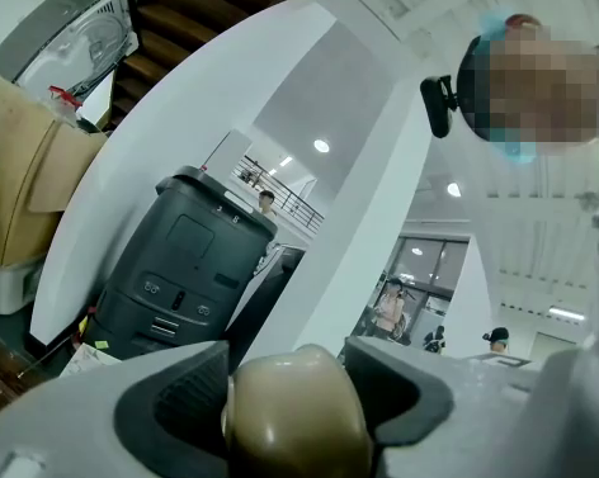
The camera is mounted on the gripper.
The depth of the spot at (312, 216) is 217.6 inches.
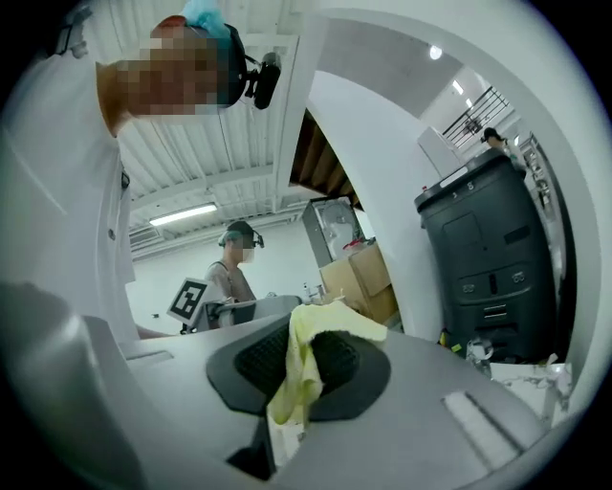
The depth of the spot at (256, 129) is 54.9 inches.
